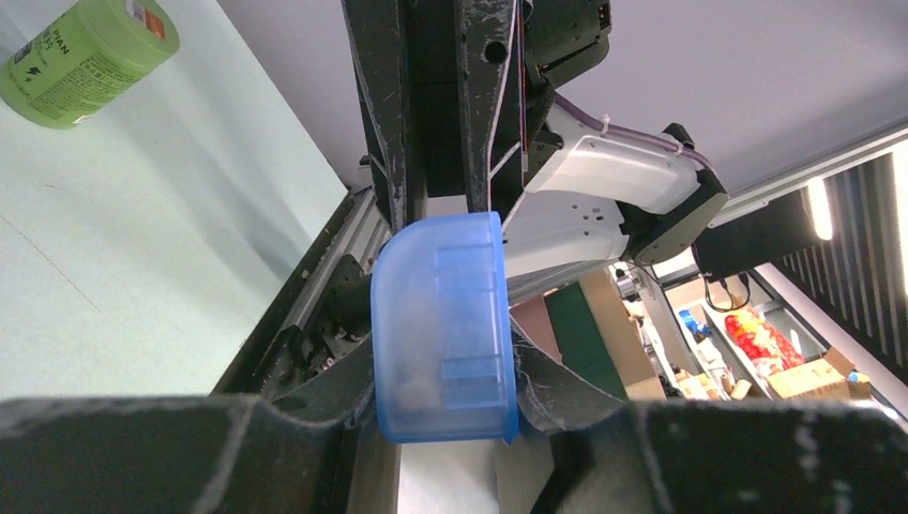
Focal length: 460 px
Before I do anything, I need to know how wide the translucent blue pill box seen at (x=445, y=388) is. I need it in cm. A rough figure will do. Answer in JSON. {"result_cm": 2}
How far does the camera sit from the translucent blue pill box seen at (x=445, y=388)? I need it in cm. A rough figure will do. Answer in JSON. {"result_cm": 8}
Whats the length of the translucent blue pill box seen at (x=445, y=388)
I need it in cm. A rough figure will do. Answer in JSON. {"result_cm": 4}
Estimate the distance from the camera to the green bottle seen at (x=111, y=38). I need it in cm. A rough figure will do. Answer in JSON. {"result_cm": 28}
